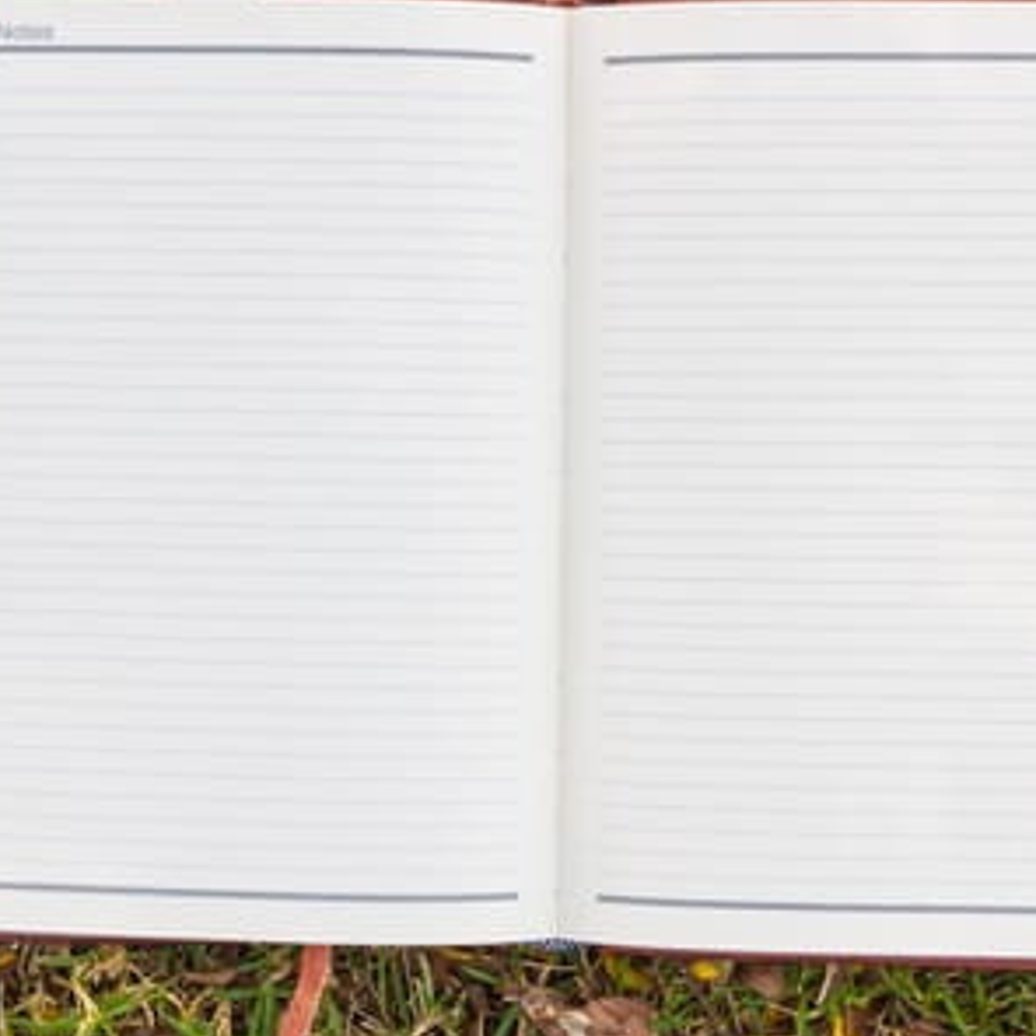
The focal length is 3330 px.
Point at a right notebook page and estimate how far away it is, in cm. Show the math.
Location: (901, 477)
Endpoints: (894, 953), (908, 8)
Size in the image = √((908 − 894)² + (953 − 8)²) = 945 px
Real size ≈ 20.8 cm
Depth = focal length × real size / size in the image = 3330 × 20.8 / 945 = 73.3 cm
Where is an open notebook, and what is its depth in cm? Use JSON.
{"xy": [568, 467], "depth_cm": 73.1}
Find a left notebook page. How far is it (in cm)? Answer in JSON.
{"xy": [232, 470], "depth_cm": 73.4}
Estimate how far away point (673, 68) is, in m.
0.73
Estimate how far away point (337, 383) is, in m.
0.73
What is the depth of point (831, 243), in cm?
73.2
